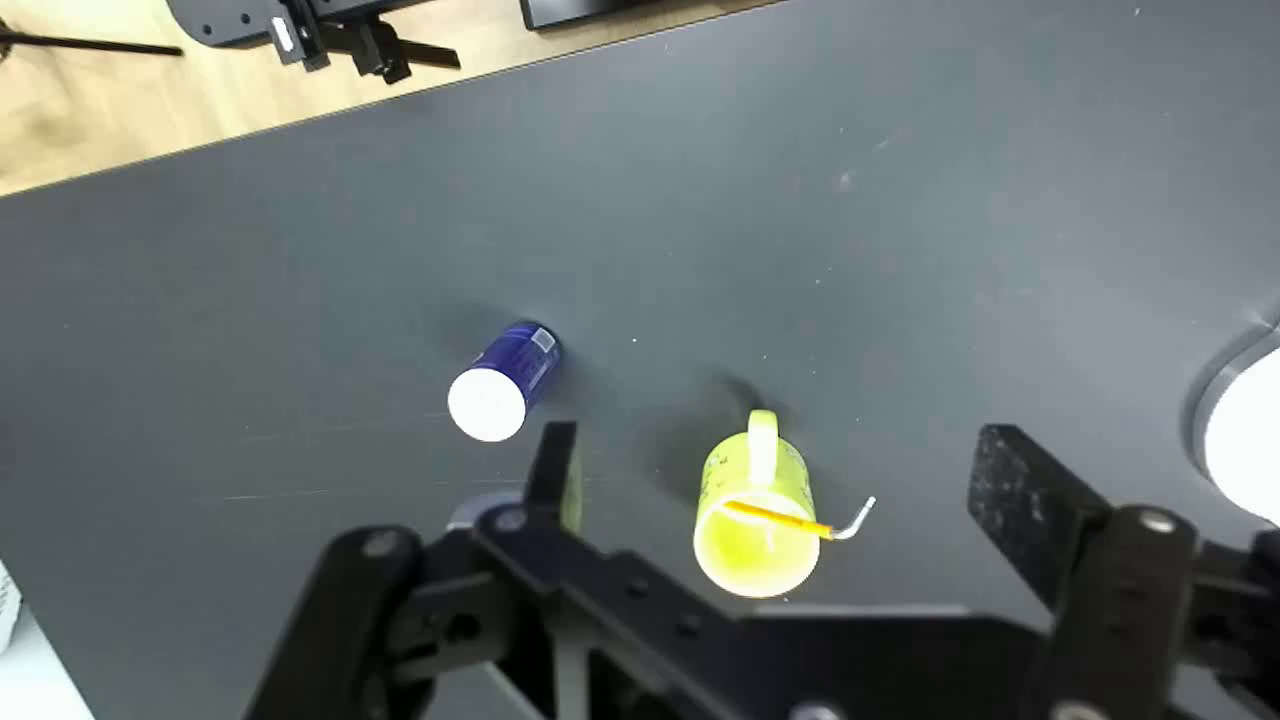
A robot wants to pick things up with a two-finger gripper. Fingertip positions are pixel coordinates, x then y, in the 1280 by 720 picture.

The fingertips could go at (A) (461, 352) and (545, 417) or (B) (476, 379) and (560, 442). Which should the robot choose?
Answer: A

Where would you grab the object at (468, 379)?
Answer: [[460, 355], [541, 419]]

